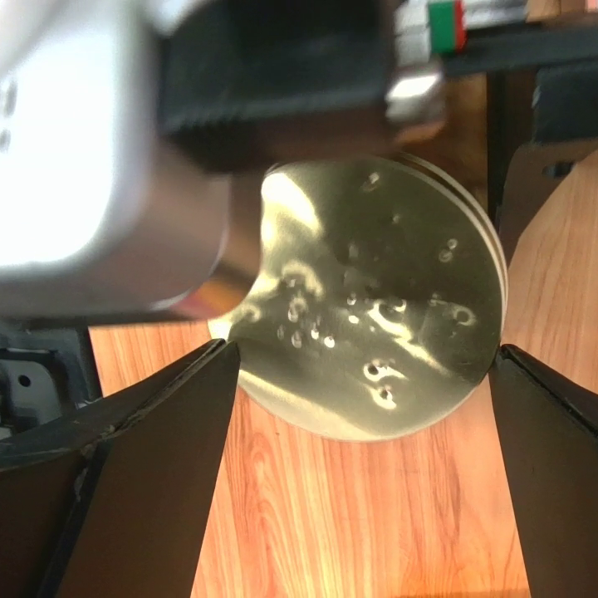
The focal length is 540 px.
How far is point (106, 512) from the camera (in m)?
0.081
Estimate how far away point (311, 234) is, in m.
0.137
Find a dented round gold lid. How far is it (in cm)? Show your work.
Pixel: (365, 325)
Edges: (315, 433), (420, 161)
Span in the image = √((420 − 315)² + (433 − 161)²) = 292 px
Real span ≈ 8.0 cm
Distance from the camera = focal length × real span ÷ span in the image = 540 × 8.0 ÷ 292 = 14.8 cm
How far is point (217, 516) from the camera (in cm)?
26.7
